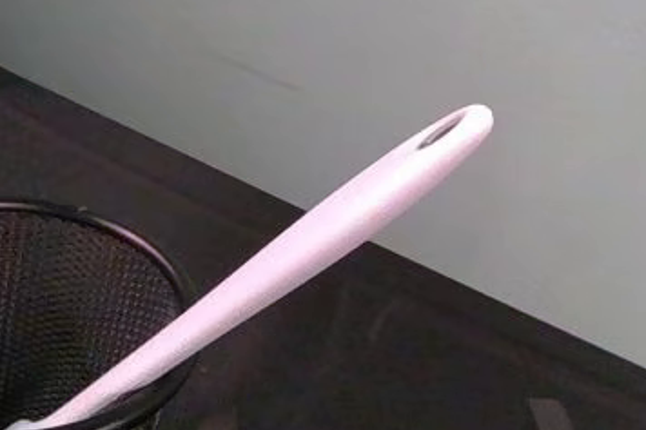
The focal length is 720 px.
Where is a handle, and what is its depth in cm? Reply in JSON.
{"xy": [420, 162], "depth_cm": 13.7}
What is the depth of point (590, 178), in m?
0.699
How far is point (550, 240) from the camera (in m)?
0.735
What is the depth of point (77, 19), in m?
0.815
